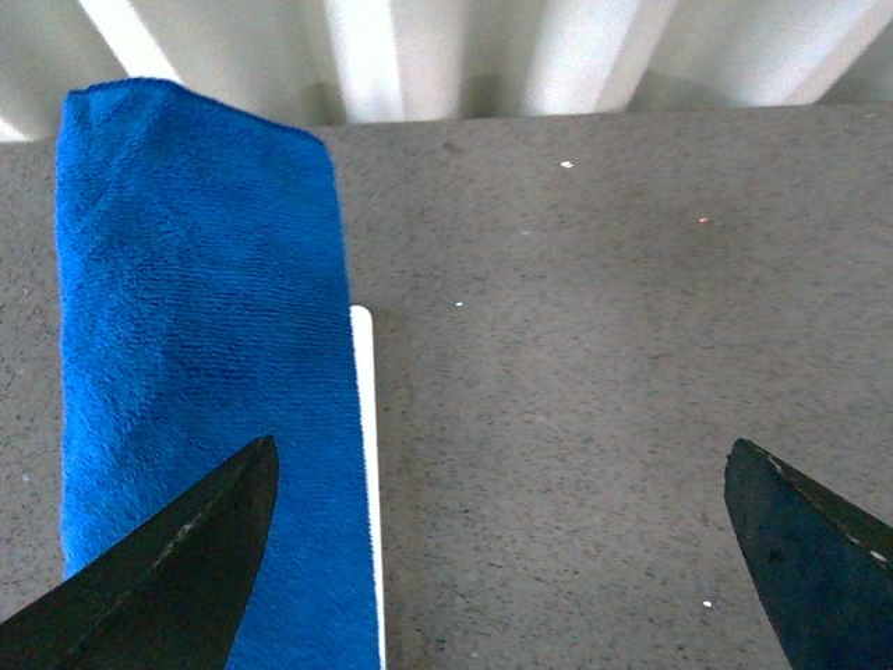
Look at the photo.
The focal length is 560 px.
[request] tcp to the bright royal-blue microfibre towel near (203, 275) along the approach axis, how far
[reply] approx. 0.116 metres
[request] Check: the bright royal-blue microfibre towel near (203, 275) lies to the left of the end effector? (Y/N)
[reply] Y
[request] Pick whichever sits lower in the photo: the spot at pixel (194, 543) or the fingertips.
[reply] the spot at pixel (194, 543)
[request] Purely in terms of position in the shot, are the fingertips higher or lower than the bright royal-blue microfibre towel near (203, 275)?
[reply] lower
